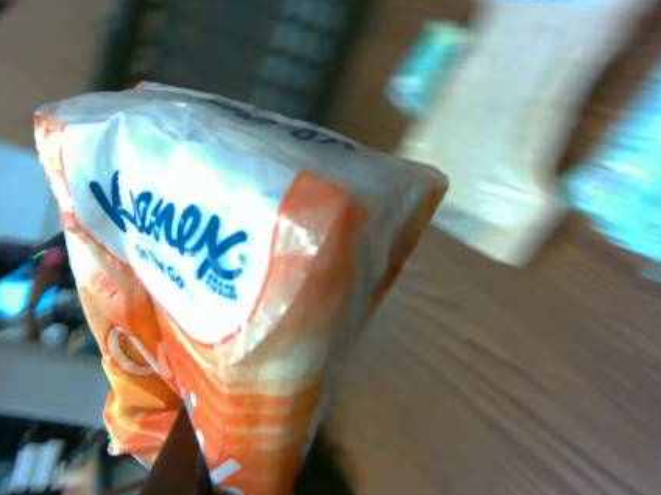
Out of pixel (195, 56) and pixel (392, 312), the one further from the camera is pixel (195, 56).
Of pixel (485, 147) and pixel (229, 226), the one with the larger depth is pixel (485, 147).
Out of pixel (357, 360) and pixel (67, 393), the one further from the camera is pixel (357, 360).
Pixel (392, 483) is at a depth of 40.8 centimeters.
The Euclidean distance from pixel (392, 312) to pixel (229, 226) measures 39.8 centimeters.
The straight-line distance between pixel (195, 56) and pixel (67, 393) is 36.1 centimeters.
